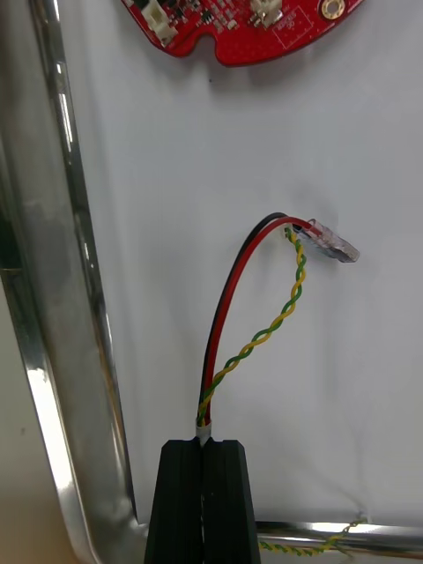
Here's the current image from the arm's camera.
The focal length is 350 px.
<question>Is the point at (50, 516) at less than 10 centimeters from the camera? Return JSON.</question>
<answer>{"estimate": false}</answer>
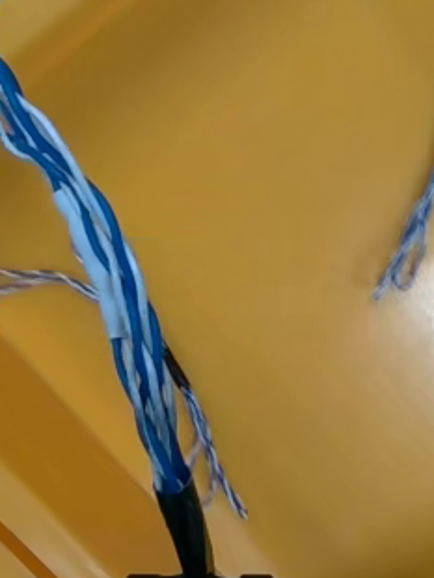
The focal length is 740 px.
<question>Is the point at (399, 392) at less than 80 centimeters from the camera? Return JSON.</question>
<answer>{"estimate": true}</answer>
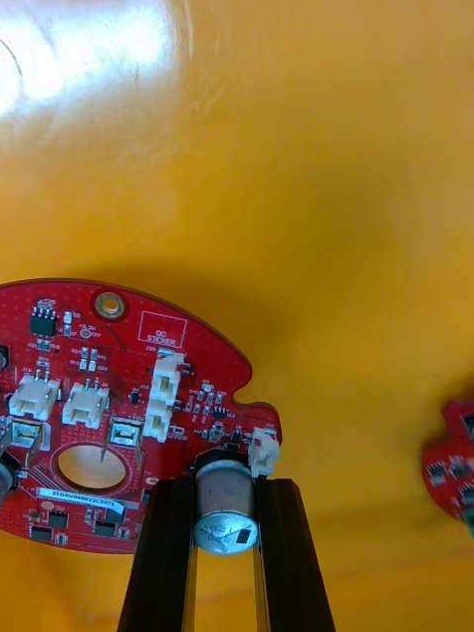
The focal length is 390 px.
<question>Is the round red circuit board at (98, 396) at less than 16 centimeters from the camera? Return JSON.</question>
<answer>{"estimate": true}</answer>
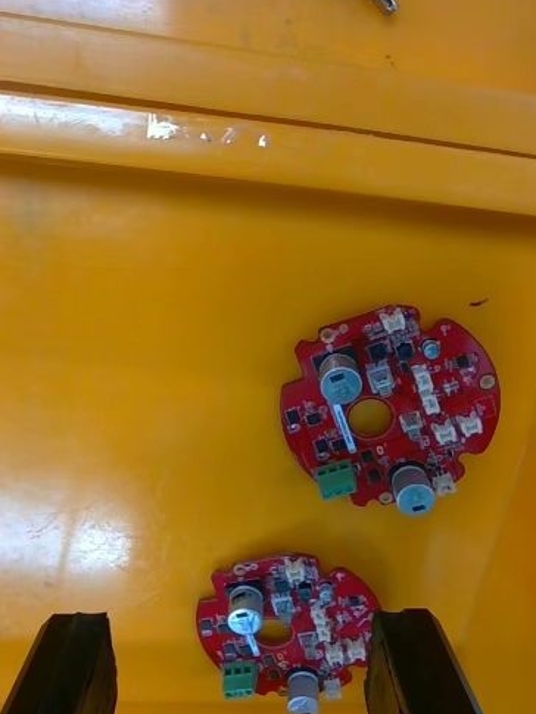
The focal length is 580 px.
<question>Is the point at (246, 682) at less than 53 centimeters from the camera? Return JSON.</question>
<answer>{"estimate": true}</answer>
